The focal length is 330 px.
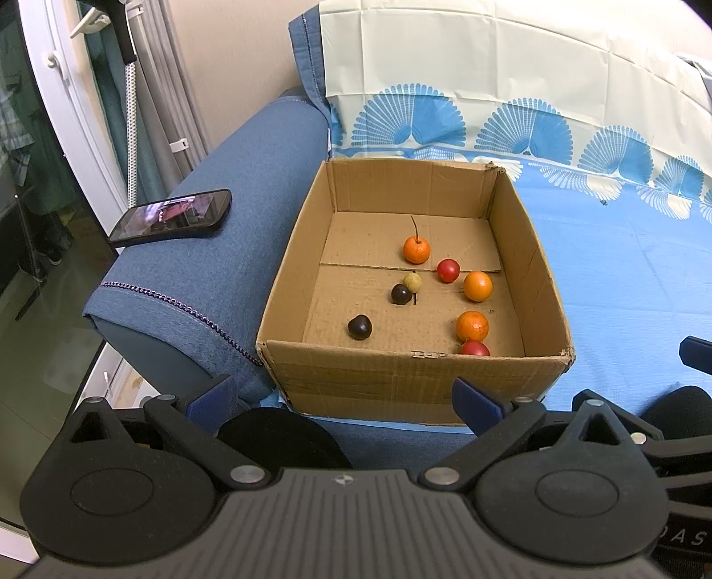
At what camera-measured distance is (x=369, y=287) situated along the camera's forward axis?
442 millimetres

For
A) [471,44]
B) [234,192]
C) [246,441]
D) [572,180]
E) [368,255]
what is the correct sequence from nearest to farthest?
[246,441], [234,192], [368,255], [471,44], [572,180]

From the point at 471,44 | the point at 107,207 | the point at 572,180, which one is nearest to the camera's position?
the point at 471,44

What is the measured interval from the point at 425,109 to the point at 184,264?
0.63 m

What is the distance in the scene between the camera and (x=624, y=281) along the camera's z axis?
426mm

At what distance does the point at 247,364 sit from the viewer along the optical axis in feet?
1.08

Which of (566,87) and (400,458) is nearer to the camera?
(400,458)

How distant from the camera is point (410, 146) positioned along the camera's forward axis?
725 mm

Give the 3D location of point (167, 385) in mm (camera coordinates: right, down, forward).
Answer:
(-215, 104, 346)

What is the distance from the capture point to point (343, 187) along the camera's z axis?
0.52 meters

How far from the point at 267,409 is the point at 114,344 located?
19.3 centimetres

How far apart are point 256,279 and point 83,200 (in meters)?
0.92

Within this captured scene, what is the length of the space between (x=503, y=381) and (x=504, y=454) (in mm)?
221

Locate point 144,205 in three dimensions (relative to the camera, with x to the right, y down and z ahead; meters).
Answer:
(-0.272, -0.125, 0.372)

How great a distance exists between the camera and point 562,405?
322 millimetres

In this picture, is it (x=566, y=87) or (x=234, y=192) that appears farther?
(x=566, y=87)

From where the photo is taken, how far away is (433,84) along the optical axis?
2.027 feet

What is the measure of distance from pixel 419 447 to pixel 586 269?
41.3 cm

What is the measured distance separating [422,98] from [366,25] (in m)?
0.22

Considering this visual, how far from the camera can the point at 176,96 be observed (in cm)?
76.6

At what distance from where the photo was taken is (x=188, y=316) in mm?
282

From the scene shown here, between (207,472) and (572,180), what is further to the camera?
(572,180)

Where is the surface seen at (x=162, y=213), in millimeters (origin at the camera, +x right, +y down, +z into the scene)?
(-225, -104, 350)
